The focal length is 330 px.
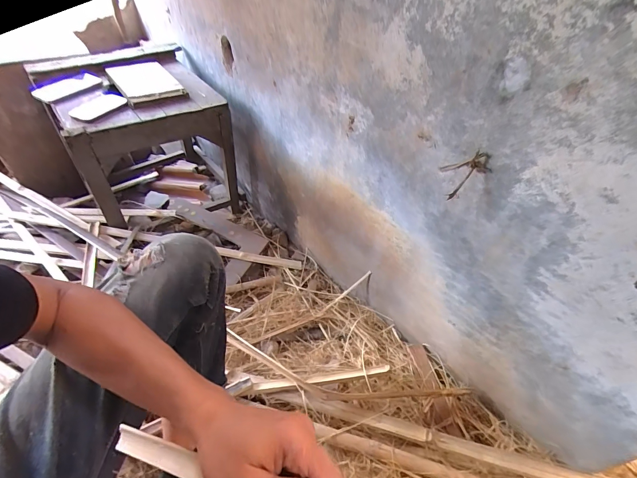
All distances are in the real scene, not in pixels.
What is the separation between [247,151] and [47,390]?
0.91 metres

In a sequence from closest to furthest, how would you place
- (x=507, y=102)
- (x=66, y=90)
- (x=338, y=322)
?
(x=507, y=102) < (x=338, y=322) < (x=66, y=90)

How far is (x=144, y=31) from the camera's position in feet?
4.77

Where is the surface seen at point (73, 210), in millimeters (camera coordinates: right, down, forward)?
(-823, -95, 1102)

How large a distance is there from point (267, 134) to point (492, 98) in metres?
0.67

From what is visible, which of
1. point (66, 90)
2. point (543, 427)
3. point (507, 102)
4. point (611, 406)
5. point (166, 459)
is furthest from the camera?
point (66, 90)

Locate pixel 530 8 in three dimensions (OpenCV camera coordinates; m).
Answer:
(0.252, -0.275, 0.392)

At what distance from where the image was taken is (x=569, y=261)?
19.10 inches

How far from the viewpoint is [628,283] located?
440mm

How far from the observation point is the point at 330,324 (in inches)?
36.42

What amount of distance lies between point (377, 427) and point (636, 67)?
717mm

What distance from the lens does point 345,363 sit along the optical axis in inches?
32.37

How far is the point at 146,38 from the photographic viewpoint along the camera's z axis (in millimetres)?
1467

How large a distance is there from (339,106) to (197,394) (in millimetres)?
615

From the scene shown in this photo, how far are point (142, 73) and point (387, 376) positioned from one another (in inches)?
48.30

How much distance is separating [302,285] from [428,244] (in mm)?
467

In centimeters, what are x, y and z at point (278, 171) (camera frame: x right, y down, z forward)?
(-13.0, -21.6, 105.6)

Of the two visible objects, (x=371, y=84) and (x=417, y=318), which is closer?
(x=371, y=84)

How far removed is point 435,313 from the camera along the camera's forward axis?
0.77 meters

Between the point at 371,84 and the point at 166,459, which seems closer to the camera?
the point at 166,459

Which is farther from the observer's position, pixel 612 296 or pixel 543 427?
pixel 543 427

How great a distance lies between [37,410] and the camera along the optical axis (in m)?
0.39

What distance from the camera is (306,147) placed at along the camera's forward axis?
869mm
